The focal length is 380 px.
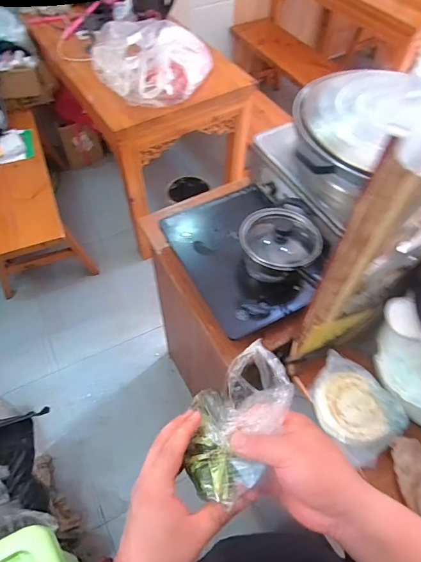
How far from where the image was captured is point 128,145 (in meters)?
1.30

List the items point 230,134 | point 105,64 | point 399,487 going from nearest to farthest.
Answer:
point 399,487 < point 105,64 < point 230,134

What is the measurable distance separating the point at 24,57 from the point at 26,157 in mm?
445

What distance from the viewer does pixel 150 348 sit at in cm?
157.4

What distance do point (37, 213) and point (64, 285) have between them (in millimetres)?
385

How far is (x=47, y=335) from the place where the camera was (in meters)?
1.59

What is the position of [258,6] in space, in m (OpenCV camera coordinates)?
(0.276, -1.571, 2.180)

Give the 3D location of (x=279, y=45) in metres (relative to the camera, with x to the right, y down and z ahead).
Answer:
(0.373, -1.268, 2.050)

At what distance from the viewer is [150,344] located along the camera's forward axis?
1.58 metres

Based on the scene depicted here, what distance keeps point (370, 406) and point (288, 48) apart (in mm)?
2031

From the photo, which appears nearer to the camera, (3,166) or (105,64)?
(105,64)

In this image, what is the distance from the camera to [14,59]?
1620 mm

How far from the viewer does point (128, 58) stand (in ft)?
4.17

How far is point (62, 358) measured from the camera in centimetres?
156.0

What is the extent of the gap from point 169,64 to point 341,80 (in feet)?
1.99

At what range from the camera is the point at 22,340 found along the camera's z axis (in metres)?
1.55

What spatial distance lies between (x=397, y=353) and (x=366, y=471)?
0.21m

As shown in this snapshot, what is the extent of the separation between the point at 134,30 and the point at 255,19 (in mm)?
1268

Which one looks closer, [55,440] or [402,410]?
[402,410]

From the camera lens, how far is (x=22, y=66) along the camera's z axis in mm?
1643

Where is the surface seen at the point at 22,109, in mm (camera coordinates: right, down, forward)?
(-892, -816, 1812)

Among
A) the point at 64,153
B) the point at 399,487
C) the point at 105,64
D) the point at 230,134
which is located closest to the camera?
the point at 399,487

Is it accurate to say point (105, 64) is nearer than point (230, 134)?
Yes
